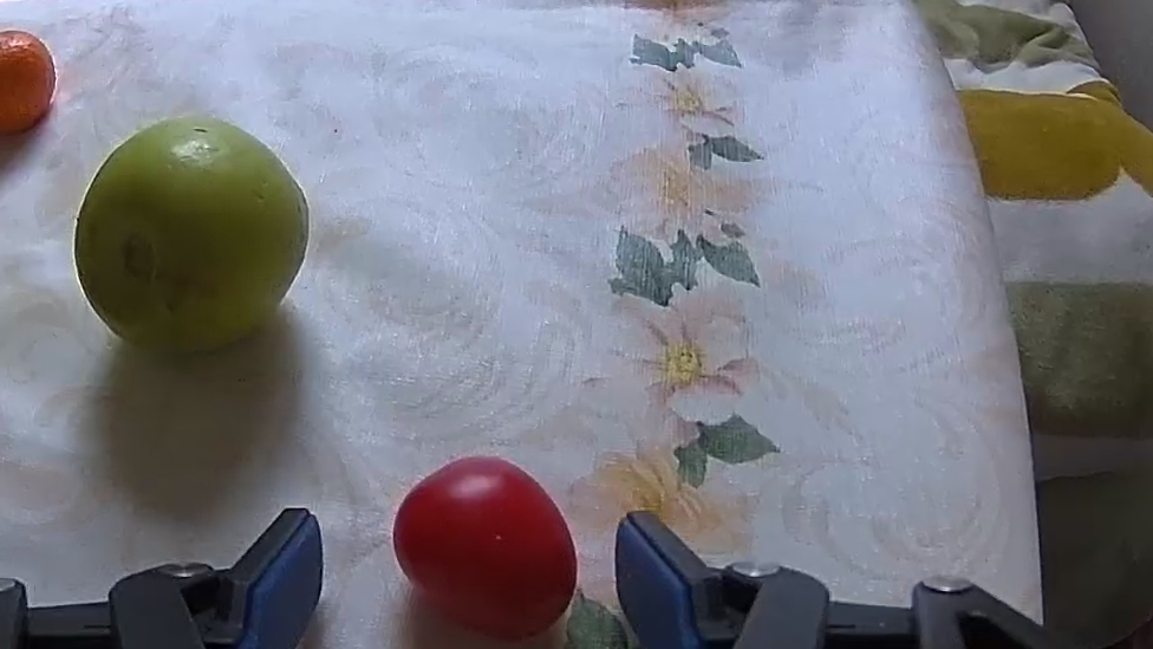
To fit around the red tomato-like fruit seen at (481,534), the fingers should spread 2.9 centimeters.
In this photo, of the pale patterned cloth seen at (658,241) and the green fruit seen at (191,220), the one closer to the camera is the green fruit.
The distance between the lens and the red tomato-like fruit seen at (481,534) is 14.8 centimeters.
